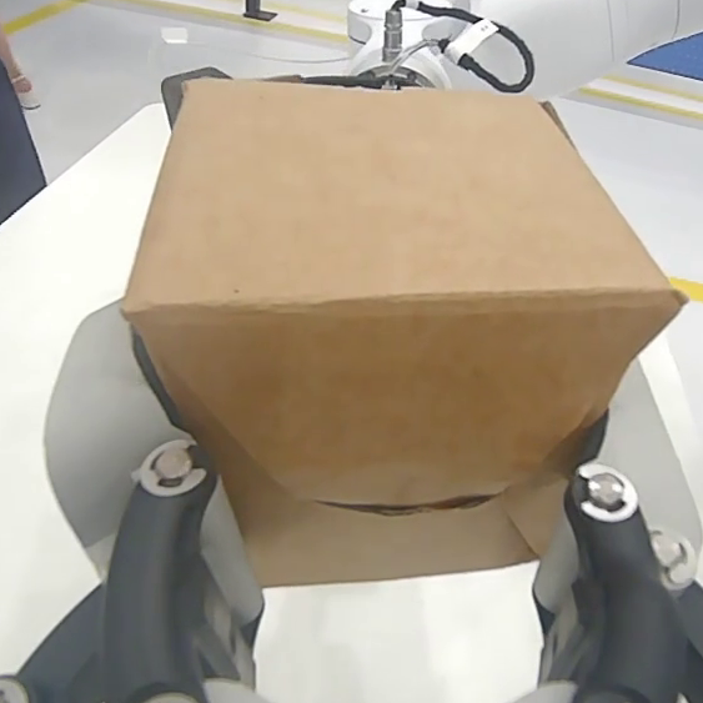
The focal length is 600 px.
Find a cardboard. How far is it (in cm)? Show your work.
Location: (388, 304)
Endpoints: (136, 327), (638, 351)
Apparent size = sqrt((638 - 136)^2 + (351 - 327)^2) = 503 px
True size ≈ 7.3 cm
Depth = focal length * true size / apparent size = 600 * 7.3 / 503 = 8.7 cm
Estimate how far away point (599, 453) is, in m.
0.100
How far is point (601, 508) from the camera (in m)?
0.089
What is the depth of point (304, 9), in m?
2.936
